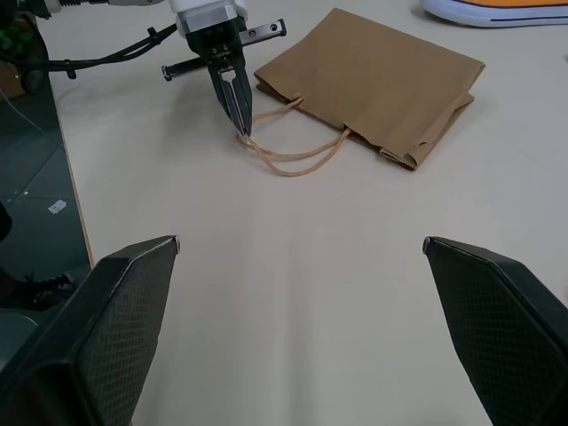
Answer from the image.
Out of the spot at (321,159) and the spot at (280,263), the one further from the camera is the spot at (321,159).
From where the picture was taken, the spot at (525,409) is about 2.4 inches away.
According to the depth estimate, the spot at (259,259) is 10.2 inches from the camera.
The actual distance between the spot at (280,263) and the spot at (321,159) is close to 4.6 inches.
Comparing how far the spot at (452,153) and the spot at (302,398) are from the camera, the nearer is the spot at (302,398).
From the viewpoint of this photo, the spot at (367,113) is 13.7 inches away.
